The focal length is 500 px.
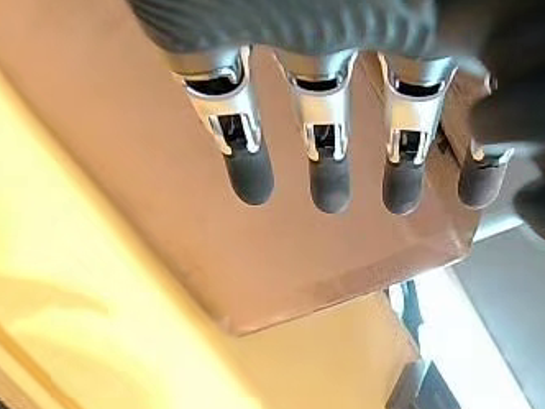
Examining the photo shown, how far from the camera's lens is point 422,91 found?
122 millimetres

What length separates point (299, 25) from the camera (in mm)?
93

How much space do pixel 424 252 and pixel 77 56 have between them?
0.999 feet

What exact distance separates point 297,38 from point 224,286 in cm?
41.5

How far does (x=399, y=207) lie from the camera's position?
180 millimetres

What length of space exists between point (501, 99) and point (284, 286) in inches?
15.65

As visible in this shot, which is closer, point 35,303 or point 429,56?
point 429,56

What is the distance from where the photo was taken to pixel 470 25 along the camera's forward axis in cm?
6.8

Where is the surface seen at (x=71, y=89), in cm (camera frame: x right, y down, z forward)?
(-15.4, -8.7, 46.0)

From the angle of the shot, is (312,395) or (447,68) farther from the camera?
(312,395)

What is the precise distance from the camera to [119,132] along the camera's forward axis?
18.15 inches

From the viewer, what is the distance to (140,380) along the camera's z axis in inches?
17.01

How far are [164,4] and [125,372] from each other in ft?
1.269

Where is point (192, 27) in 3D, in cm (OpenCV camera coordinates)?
(-1.3, -3.0, 9.9)

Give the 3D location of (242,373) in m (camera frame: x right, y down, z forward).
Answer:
(-0.031, 0.170, 0.499)

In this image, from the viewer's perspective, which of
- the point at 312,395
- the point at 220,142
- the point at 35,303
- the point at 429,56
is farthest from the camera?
the point at 312,395

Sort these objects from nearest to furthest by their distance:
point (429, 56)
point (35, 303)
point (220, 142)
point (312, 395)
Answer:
point (429, 56), point (220, 142), point (35, 303), point (312, 395)

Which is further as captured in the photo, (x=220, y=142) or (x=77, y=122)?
(x=77, y=122)

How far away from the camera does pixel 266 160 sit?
16.6 cm

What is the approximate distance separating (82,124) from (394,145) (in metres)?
0.378

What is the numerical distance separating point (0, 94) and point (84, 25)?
3.49 inches

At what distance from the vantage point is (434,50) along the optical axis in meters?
0.088

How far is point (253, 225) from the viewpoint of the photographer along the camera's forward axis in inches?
17.28
